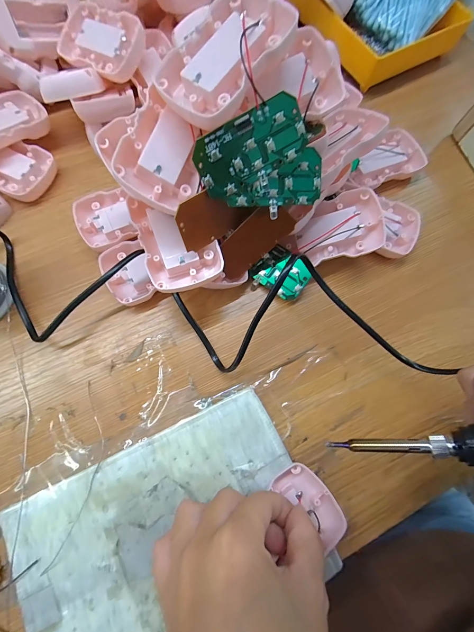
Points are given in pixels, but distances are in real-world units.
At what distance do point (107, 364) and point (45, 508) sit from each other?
10.5 centimetres

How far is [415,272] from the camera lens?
0.934ft

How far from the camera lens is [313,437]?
0.770ft

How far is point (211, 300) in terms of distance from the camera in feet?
0.866

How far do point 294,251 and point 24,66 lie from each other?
0.315 metres

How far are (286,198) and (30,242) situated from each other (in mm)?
235

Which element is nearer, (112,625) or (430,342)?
(112,625)

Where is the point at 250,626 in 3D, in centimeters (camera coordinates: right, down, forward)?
(0.5, 12.5, 11.8)

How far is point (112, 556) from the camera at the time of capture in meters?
0.201

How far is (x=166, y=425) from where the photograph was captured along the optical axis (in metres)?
0.227

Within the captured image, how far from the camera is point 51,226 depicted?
0.911 ft

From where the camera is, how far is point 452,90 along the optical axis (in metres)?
0.384

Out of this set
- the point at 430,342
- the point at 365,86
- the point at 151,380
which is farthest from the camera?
the point at 365,86

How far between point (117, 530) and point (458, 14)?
0.605m

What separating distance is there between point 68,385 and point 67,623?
0.152 m

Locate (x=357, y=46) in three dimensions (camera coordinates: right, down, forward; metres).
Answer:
(0.129, -0.286, 0.313)

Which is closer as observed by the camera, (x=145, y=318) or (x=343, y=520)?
(x=343, y=520)

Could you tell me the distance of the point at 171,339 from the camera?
9.92 inches

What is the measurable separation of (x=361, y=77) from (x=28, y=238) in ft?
1.282

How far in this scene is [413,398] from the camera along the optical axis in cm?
24.5

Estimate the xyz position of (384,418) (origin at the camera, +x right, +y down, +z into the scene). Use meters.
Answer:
(0.120, 0.084, 0.239)

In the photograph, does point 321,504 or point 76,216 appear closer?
point 321,504

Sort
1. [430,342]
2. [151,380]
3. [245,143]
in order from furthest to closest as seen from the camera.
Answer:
1. [430,342]
2. [151,380]
3. [245,143]
